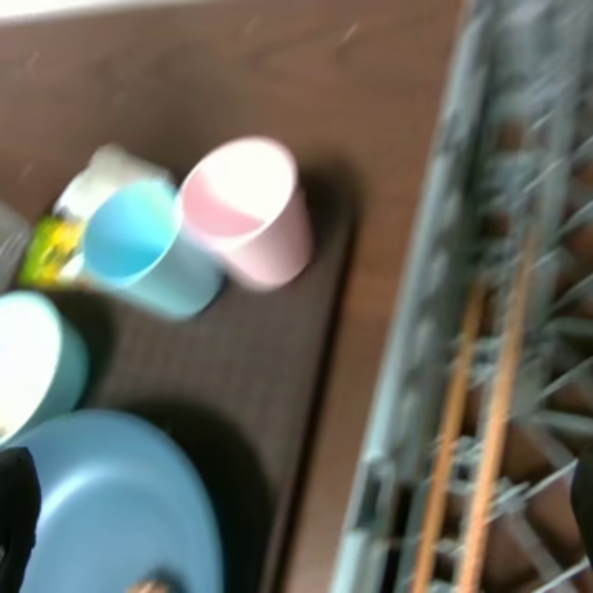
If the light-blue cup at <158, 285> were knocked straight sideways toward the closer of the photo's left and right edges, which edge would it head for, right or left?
left
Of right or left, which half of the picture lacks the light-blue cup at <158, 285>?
right
